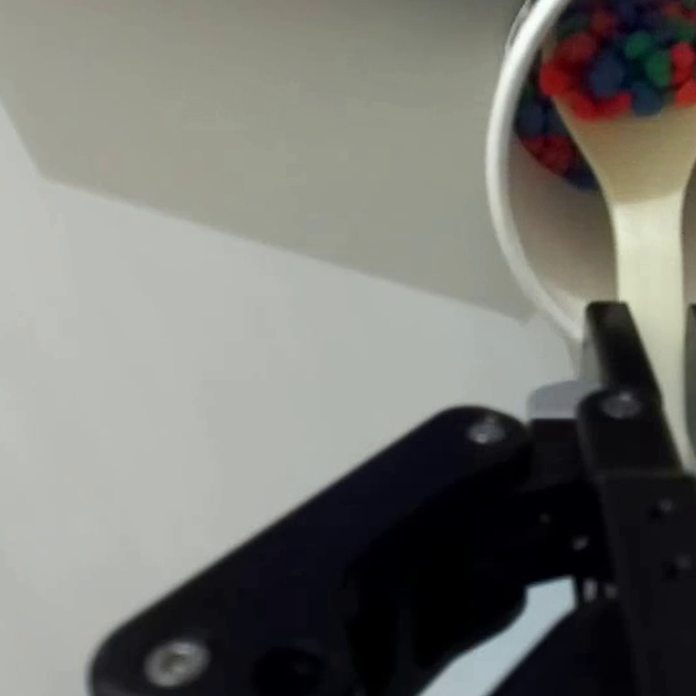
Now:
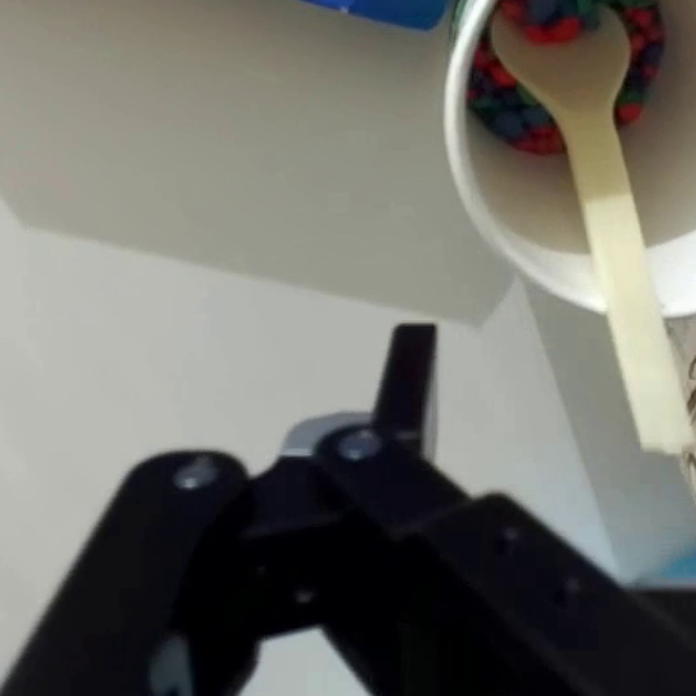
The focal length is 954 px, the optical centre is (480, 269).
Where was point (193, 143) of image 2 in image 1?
[232, 101]
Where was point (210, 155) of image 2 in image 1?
[249, 115]
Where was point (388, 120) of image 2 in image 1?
[443, 88]
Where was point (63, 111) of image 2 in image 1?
[96, 57]
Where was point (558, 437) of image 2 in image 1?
hidden
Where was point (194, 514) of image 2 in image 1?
on the gripper
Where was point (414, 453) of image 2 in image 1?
on the gripper
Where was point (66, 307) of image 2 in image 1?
[86, 272]
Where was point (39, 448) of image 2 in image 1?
[47, 424]
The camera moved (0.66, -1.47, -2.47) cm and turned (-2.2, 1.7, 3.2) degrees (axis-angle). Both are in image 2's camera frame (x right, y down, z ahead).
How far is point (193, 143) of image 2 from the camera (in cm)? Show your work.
In image 1: (232, 101)
Lens distortion: small
With the camera's turn undone = (232, 101) rotated by (2.2, -1.7, -3.2) degrees = (189, 77)
Disparity in y = 77 - 143 = -66 px
Pixels from centre = 77 - 269 = -192 px
Depth = (focal length × move down - pixels from centre × move ahead) / disparity = (954 × (-1.47) - (-192) × (-2.47)) / (-66) = (-1402.38 - 474.24) / (-66) = -1876.62 / (-66) = 28.4 cm
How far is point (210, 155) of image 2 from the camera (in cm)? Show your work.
In image 1: (249, 115)
Lens distortion: small
With the camera's turn undone = (249, 115) rotated by (2.2, -1.7, -3.2) degrees = (208, 90)
Disparity in y = 90 - 155 = -65 px
Pixels from centre = 90 - 269 = -179 px
Depth = (focal length × move down - pixels from centre × move ahead) / disparity = (954 × (-1.47) - (-179) × (-2.47)) / (-65) = (-1402.38 - 442.13) / (-65) = -1844.51 / (-65) = 28.4 cm
